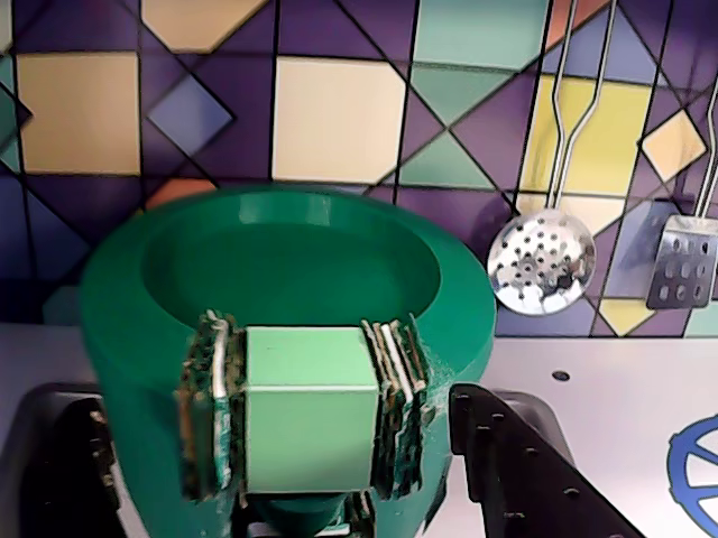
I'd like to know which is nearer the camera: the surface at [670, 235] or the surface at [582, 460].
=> The surface at [582, 460]
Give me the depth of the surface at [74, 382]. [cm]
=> 31.2cm
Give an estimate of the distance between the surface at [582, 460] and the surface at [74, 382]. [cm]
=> 22.5cm
